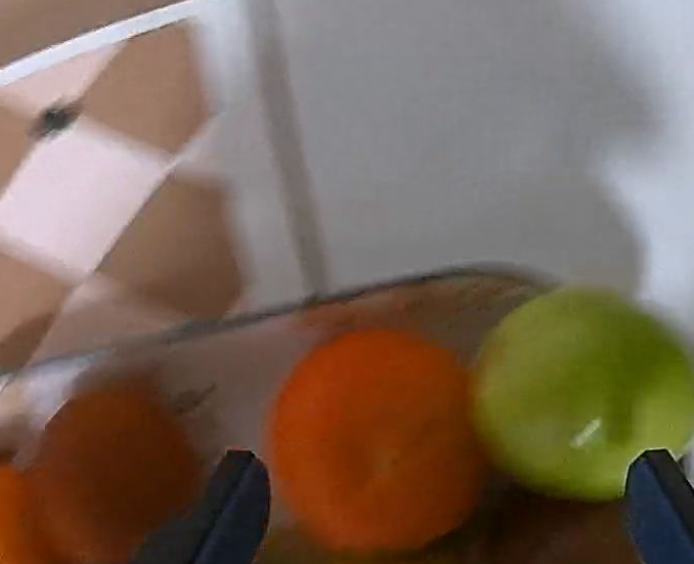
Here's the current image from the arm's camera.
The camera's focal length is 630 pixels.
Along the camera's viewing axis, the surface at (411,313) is 18.6 centimeters out.
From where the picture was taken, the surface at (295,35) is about 21.3 centimeters away.
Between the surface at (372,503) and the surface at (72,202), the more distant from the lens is the surface at (72,202).
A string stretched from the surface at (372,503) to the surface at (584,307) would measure 7.6 centimeters.
